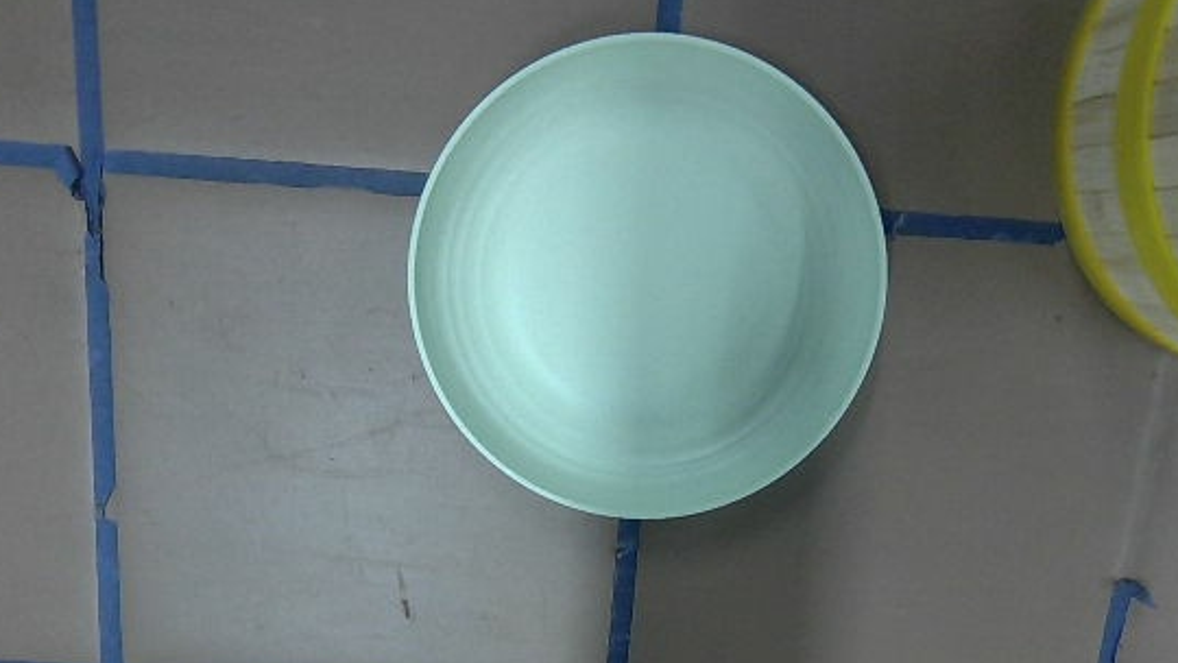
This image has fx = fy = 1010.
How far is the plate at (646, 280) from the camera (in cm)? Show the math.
Actual size ≈ 19.9 cm
Edges: (646, 33), (646, 515)
Size in pixels = 515 - 33 = 482 px
Distance from the camera = focal length * actual size / size in pixels = 1010 * 19.9 / 482 = 41.7 cm
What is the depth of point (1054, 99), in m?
0.431
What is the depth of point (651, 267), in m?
0.441
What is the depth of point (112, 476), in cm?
46.2
